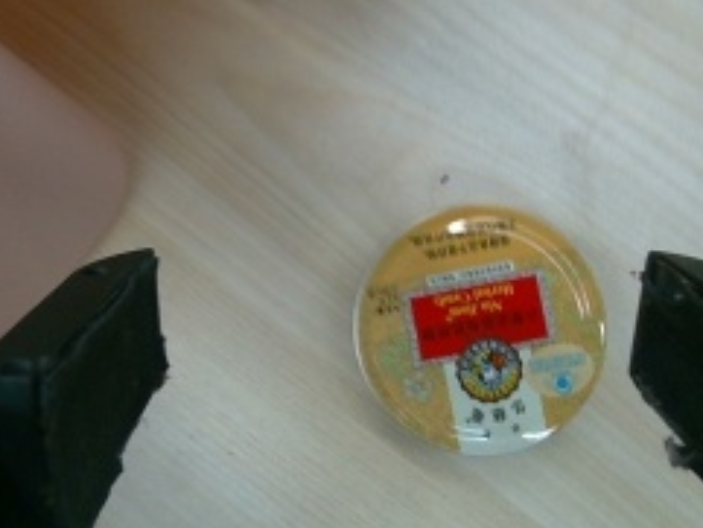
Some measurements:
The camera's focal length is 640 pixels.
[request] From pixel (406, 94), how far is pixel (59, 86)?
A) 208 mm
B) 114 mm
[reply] B
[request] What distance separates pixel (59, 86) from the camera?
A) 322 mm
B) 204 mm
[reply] B
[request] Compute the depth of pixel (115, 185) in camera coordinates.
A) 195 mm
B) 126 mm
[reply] A
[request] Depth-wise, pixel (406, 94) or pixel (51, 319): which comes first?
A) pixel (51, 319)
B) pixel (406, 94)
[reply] A
